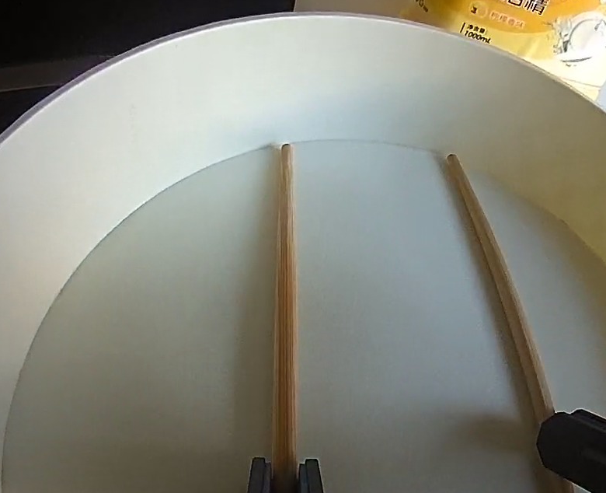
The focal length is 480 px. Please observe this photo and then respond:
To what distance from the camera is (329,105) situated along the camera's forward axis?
0.182m

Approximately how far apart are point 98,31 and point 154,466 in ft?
0.744

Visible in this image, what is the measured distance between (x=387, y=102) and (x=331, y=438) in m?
0.130

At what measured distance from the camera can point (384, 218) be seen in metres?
0.177

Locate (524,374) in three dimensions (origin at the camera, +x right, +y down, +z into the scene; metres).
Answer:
(0.078, 0.041, 0.149)

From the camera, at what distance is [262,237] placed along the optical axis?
0.538 feet

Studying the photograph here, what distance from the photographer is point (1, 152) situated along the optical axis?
0.103 meters

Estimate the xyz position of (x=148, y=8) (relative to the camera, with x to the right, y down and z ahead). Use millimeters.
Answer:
(-78, -131, 223)

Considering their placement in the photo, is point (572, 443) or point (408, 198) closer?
point (572, 443)

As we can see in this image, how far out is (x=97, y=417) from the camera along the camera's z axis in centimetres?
12.0

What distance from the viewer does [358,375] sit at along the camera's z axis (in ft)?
0.461

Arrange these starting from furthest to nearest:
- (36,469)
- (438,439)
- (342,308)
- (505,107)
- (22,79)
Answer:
(22,79), (505,107), (342,308), (438,439), (36,469)

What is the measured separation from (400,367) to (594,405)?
8.1cm

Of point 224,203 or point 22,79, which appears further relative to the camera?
point 22,79

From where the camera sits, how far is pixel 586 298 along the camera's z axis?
0.575 ft

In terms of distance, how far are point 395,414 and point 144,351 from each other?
0.078 metres

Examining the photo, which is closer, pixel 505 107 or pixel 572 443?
pixel 572 443

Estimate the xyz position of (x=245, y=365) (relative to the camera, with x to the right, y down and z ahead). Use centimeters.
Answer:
(-1.7, 3.5, 13.7)

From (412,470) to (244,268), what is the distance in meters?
0.083

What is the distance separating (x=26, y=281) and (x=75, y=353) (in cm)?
2.7

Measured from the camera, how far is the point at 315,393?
0.135 m

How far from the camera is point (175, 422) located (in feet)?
0.406

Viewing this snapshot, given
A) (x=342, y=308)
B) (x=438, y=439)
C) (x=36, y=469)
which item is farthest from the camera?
(x=342, y=308)
